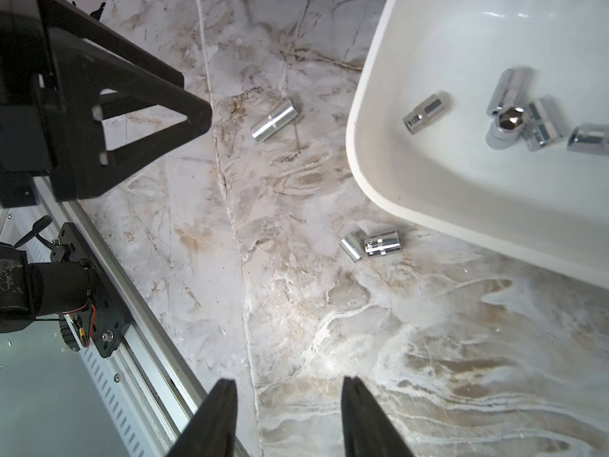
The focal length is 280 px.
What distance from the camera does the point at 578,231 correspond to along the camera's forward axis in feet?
0.59

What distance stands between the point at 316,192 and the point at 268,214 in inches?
2.10

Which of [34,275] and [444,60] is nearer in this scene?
[444,60]

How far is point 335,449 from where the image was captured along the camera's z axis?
232 mm

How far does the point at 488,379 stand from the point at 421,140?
16.4 centimetres

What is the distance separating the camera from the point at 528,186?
0.632 feet

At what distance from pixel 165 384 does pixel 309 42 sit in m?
0.37

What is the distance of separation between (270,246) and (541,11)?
25.2 cm

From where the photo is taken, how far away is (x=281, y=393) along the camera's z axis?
255 millimetres

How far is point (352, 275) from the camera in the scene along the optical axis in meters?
0.24

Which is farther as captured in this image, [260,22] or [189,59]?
[189,59]

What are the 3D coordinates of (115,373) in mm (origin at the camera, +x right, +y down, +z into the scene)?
(-245, 174, 347)

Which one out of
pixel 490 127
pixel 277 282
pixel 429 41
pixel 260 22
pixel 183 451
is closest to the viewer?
pixel 183 451

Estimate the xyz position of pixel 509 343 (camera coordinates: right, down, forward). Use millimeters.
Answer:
(135, 71, 192)

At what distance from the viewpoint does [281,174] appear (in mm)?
272

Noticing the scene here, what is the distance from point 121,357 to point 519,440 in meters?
0.41

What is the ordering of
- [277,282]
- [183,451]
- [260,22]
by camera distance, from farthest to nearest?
[260,22]
[277,282]
[183,451]

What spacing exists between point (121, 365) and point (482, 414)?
0.39 m

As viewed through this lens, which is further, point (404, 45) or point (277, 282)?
point (277, 282)

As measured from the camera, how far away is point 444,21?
0.21m

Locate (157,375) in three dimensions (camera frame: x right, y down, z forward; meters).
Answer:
(-0.173, 0.161, 0.318)

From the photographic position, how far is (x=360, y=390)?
86mm

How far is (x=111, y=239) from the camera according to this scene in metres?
0.37
